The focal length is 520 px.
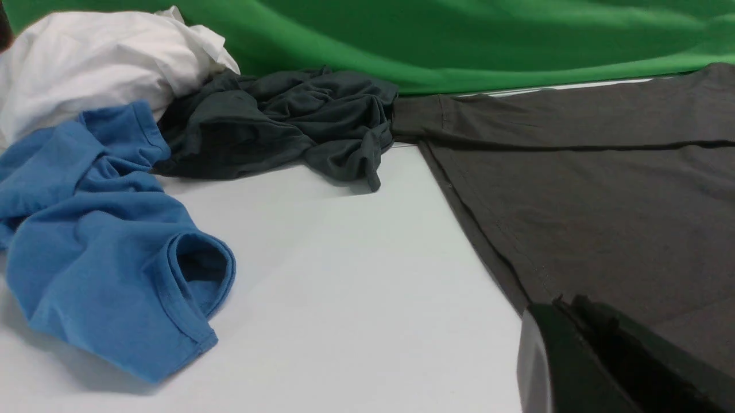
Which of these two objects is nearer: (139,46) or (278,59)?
(139,46)

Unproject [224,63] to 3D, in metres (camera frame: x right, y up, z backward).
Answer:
(-0.149, 0.154, -0.534)

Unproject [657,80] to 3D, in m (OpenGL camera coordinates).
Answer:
(0.356, 0.164, -0.645)

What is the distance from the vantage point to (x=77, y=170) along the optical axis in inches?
15.65

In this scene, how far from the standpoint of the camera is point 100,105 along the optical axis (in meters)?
0.467

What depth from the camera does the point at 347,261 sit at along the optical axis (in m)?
0.387

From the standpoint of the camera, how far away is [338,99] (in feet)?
1.725

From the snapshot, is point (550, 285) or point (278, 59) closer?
point (550, 285)

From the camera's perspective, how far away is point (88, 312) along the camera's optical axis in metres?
0.305

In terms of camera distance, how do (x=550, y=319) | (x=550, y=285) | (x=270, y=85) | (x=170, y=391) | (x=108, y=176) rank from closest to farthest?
(x=550, y=319), (x=170, y=391), (x=550, y=285), (x=108, y=176), (x=270, y=85)

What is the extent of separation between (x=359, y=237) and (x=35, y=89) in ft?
1.001

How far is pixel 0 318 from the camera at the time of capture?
35.5 centimetres

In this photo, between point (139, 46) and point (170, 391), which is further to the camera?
point (139, 46)

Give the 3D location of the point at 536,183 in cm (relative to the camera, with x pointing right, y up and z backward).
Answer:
(14.9, 2.7, -46.3)

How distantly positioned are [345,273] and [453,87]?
0.356 meters

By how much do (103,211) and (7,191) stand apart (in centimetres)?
7.3

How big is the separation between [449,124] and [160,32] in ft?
1.003

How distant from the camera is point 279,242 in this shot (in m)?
0.411

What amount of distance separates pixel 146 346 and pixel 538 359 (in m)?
0.264

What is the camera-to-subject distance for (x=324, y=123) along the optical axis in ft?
1.694

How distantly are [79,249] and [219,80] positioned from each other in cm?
23.9

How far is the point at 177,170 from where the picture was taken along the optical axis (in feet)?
1.640

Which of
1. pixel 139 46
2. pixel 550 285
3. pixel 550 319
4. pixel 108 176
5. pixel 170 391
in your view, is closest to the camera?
pixel 550 319
